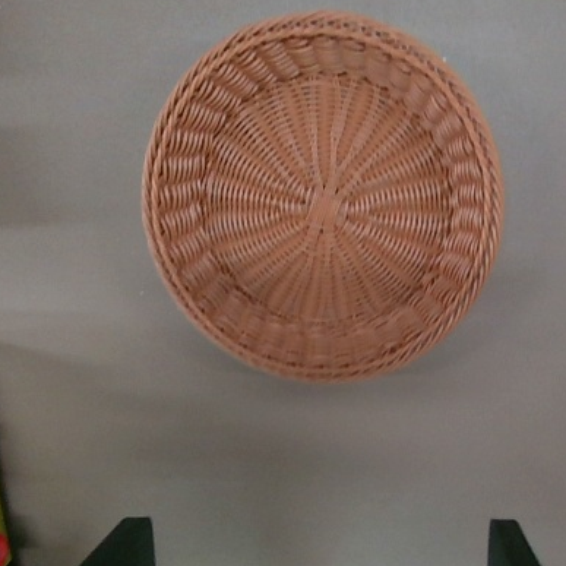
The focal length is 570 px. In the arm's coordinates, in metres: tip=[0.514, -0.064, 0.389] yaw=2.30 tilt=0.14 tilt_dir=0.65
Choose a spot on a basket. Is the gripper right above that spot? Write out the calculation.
Basket: at (323, 185)
Going straight down, the gripper lands at: (356, 280)
Error right in the picture: about -0.027 m
Error up in the picture: about 0.086 m
Picture right, in the arm's axes = (cos(yaw), sin(yaw)) = (cos(2.30), sin(2.30)) = (-0.666, 0.746)
Picture up, in the arm's axes = (-sin(yaw), cos(yaw)) = (-0.746, -0.666)
Move = error right * picture right + error up * picture up = -0.027 * (-0.666, 0.746) + 0.086 * (-0.746, -0.666) = (-0.046, -0.077) m
Goal = tip + move = (0.514, -0.064) + (-0.046, -0.077) = (0.468, -0.141) m
Distance to move = sqrt((-0.046)^2 + (-0.077)^2) = 0.090 m
Lined up (within 0.02 m)? 0.090 >= 0.02, so no
